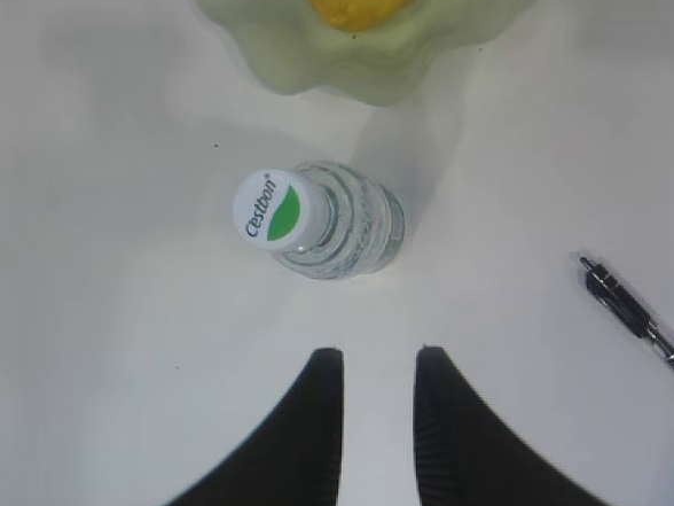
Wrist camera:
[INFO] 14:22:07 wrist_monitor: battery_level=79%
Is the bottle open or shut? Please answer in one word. Shut
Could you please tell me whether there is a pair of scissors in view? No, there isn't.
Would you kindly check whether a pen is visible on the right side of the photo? Yes, there is.
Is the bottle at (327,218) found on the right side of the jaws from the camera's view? No
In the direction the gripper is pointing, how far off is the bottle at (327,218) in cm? About 10.8 cm
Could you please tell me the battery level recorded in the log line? The recorded battery level is 79%.
